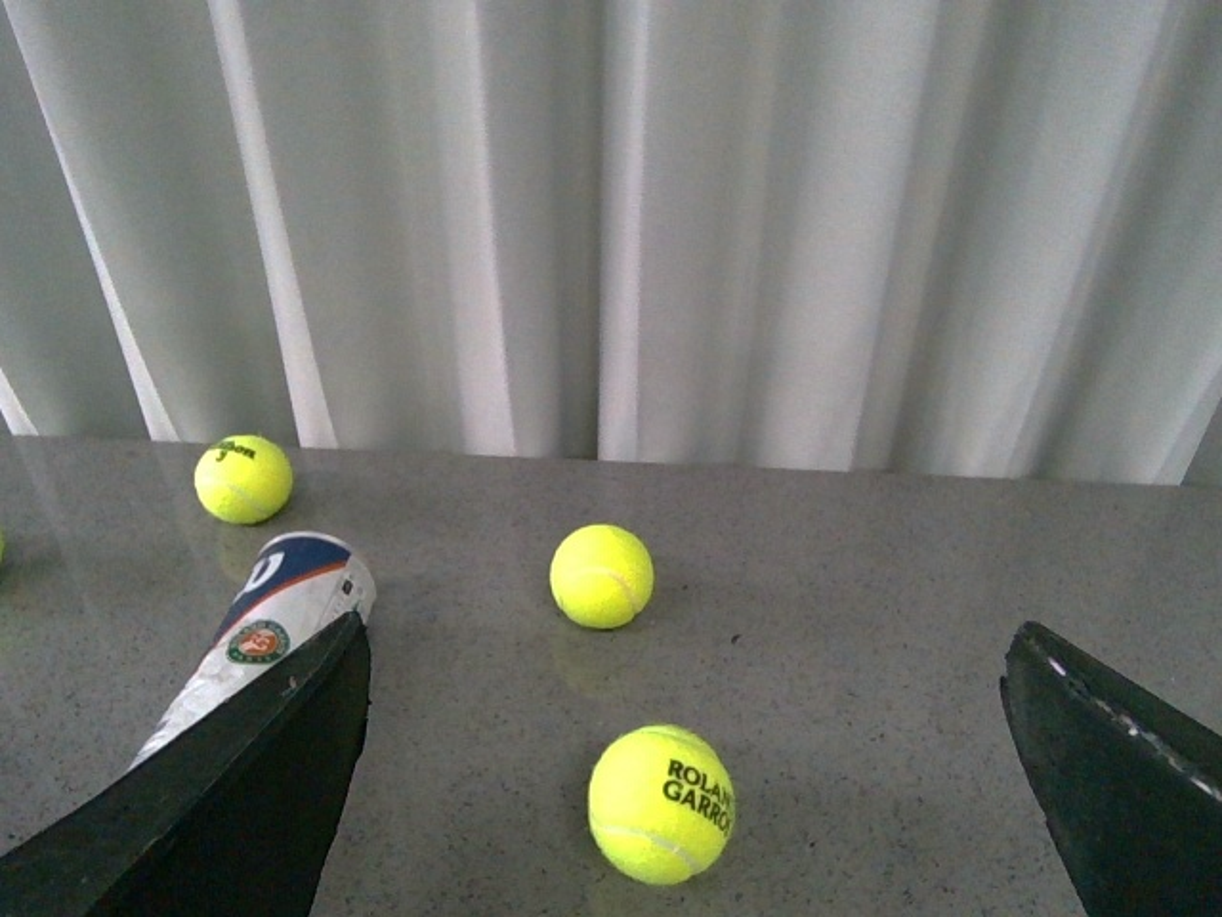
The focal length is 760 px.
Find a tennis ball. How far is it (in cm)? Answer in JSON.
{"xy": [600, 564], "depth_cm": 48.0}
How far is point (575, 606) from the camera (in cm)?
48.6
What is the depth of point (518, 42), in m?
0.529
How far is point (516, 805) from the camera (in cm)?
39.0
